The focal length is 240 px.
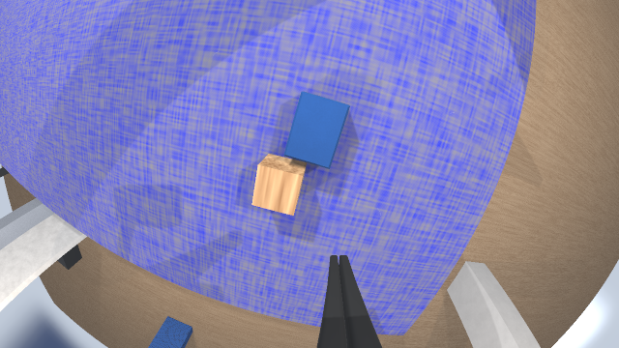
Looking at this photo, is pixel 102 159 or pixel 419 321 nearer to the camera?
pixel 102 159

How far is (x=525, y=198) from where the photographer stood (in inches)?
39.80

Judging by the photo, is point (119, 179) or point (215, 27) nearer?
point (215, 27)

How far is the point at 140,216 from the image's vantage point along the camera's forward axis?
20.5 cm

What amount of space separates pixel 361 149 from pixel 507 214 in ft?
4.704

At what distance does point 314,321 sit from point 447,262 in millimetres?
152

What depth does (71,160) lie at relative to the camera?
195 mm

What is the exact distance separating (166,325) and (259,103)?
220.3 centimetres

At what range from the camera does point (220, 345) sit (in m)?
1.647

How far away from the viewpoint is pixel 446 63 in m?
0.141

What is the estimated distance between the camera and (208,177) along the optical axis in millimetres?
184

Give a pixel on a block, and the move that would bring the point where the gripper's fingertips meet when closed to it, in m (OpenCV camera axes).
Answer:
[316, 130], offset (-0.007, -0.062, 0.054)

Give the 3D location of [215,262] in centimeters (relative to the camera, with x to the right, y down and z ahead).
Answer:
(-9.2, 8.6, 21.3)

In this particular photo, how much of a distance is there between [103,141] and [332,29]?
0.237 meters

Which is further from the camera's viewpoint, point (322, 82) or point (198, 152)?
point (198, 152)

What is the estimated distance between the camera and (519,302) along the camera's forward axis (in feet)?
4.236

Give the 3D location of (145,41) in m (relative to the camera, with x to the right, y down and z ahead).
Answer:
(-0.138, -0.112, 0.149)

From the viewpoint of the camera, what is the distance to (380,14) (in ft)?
0.442
